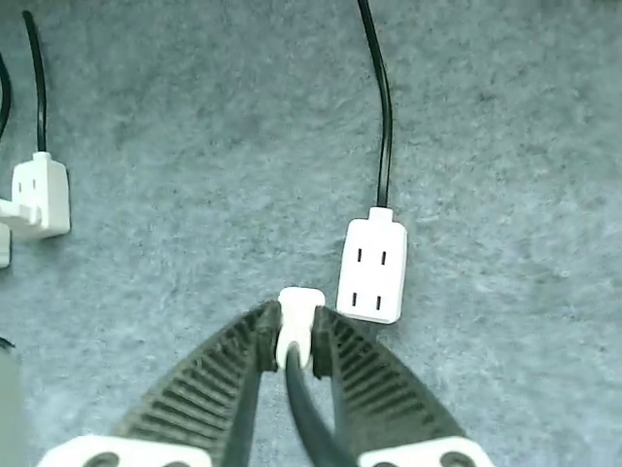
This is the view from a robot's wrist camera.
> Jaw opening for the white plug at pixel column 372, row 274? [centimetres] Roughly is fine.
3cm
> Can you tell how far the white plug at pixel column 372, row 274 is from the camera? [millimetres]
212mm
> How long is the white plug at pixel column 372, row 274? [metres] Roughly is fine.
0.06m
